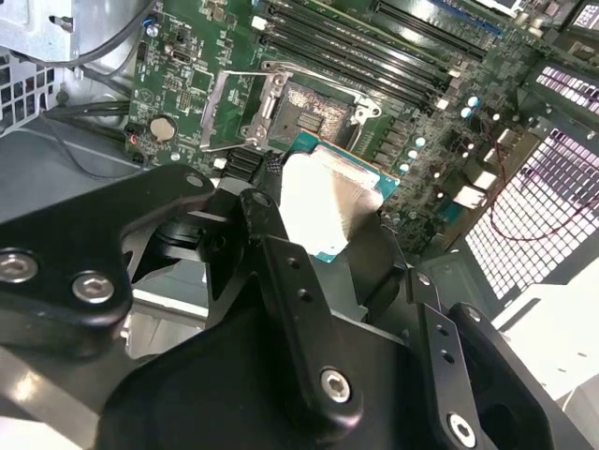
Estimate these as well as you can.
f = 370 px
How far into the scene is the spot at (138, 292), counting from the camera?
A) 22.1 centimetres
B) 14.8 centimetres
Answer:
A
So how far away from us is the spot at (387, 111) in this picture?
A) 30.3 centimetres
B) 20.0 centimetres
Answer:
A
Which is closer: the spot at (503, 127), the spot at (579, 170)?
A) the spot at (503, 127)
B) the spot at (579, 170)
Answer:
B
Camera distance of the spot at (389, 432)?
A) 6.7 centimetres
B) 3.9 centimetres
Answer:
A
